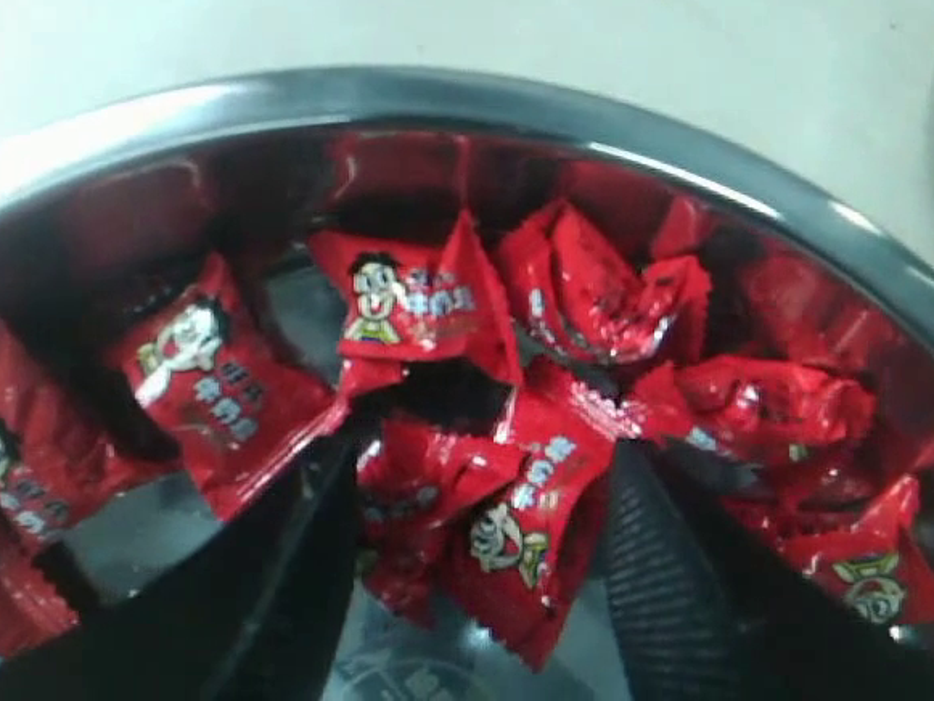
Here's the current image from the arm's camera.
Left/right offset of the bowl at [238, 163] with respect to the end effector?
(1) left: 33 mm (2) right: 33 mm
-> 1
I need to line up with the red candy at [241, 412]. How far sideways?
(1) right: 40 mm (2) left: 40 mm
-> 2
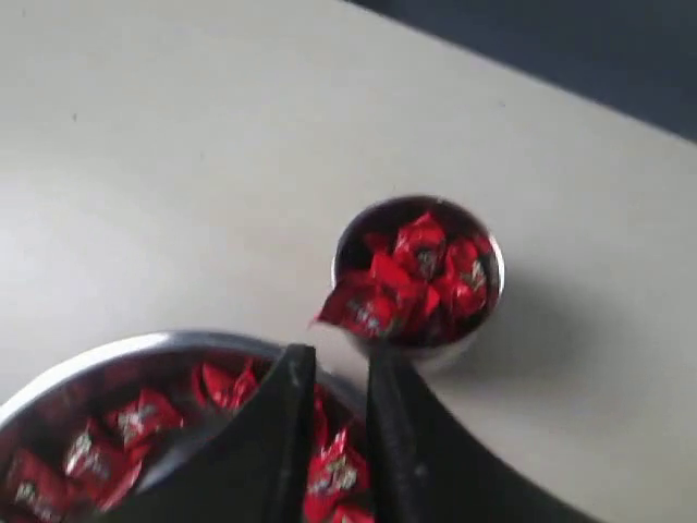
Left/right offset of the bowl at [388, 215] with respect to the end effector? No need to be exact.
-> right: 19 mm
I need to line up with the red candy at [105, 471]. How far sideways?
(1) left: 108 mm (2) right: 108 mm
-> 1
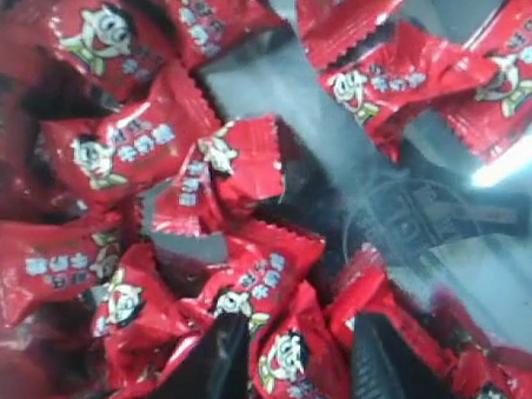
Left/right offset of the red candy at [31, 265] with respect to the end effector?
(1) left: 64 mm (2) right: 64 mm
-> 1
